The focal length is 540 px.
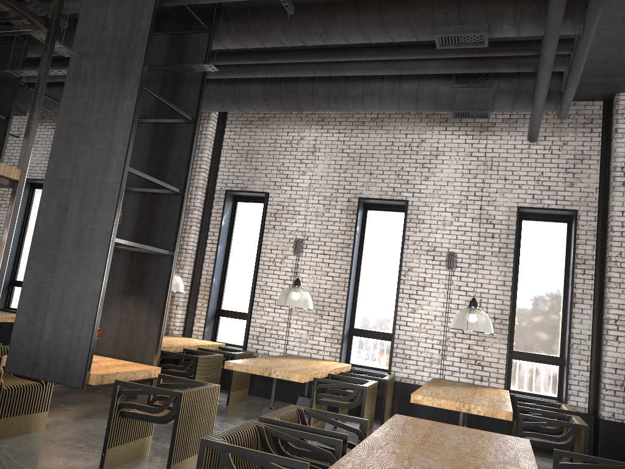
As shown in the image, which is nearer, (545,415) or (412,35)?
(412,35)

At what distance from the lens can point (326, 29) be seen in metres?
5.57

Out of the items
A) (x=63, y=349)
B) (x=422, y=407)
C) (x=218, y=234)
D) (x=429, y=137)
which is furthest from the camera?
(x=218, y=234)

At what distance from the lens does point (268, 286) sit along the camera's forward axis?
29.5 feet

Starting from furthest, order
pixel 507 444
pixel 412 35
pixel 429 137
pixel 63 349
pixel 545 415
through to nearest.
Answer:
pixel 429 137, pixel 545 415, pixel 412 35, pixel 63 349, pixel 507 444

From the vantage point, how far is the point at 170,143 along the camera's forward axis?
5701 mm

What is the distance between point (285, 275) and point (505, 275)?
343cm

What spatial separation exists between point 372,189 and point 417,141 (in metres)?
1.04

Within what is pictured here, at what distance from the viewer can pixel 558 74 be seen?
6.49m

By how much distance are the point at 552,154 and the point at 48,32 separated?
23.0 ft

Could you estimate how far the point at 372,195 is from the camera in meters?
8.72

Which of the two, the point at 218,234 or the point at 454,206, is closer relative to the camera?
the point at 454,206

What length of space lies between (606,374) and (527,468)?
465cm

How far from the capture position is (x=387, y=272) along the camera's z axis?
28.6 feet

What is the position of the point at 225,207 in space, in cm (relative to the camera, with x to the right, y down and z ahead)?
(-153, -27, 950)

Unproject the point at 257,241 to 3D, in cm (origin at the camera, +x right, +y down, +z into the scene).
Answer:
(-98, 32, 955)

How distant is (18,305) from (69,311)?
0.55 meters

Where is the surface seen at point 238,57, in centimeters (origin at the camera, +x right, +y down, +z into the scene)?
(-96, -215, 703)

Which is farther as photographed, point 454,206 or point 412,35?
point 454,206

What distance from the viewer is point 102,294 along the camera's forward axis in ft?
14.6

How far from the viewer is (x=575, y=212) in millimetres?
7649

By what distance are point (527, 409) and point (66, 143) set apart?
5.52 metres

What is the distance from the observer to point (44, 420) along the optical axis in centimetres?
527
